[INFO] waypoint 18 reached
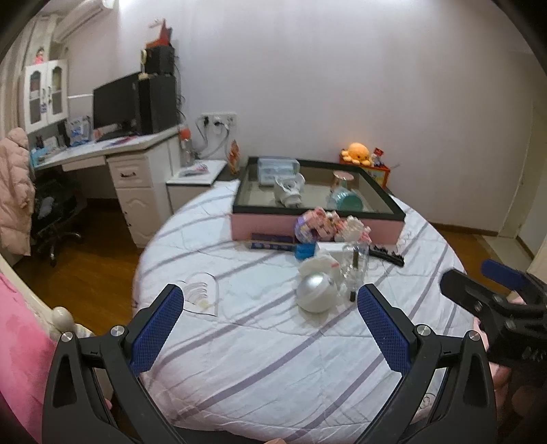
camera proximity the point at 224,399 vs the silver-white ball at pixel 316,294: The point at 224,399
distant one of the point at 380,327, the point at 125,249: The point at 125,249
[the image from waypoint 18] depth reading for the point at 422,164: 1347 millimeters
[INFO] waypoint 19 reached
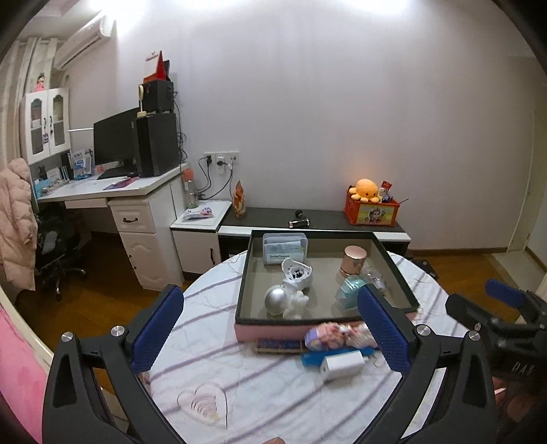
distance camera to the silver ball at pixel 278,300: 301 millimeters
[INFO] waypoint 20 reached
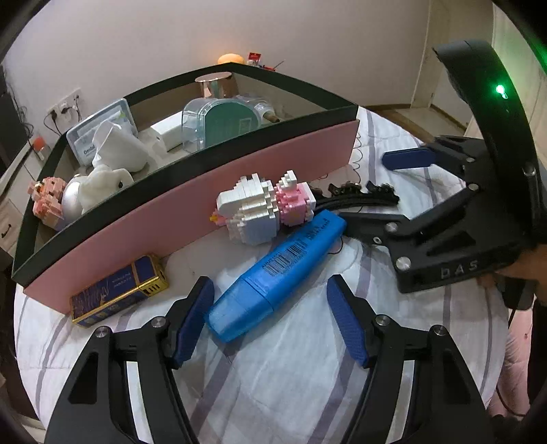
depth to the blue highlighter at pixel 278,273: 108 millimeters
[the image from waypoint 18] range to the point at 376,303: 85 millimeters
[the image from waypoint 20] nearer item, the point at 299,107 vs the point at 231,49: The point at 299,107
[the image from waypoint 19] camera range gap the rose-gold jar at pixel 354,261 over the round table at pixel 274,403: 184 millimeters
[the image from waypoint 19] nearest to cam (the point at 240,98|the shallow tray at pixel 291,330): The shallow tray at pixel 291,330
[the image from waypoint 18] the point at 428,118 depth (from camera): 1128 millimeters
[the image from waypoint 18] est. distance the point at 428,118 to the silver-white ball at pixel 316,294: 1764 millimeters
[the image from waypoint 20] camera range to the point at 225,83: 204 millimeters
